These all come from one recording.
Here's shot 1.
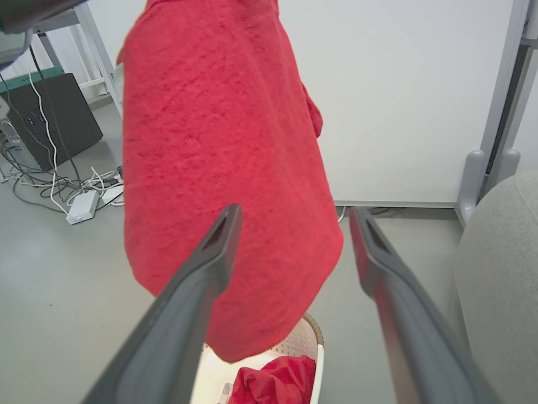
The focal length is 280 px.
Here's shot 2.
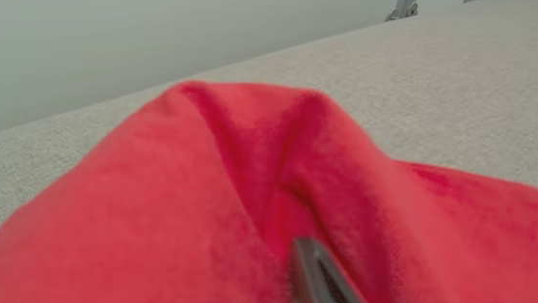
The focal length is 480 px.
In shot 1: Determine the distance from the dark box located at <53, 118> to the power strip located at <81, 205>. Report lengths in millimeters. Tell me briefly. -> Roughly 812 mm in a straight line.
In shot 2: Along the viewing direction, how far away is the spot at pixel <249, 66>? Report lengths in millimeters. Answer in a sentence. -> I'd estimate 426 mm.
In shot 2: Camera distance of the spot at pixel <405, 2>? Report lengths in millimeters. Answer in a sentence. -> Its depth is about 1179 mm.
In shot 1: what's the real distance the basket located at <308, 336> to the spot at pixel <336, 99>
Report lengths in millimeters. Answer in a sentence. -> I'd say 531 mm.
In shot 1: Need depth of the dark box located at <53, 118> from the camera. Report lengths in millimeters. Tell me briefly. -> Roughly 1677 mm from the viewpoint.
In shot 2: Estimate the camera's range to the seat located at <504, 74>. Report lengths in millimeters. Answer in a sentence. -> The camera is 426 mm from the seat located at <504, 74>.
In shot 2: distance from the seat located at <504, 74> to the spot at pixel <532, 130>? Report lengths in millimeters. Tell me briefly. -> Best guess: 102 mm.
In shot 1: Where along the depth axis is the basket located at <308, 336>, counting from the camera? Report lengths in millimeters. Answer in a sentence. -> The camera is 456 mm from the basket located at <308, 336>.
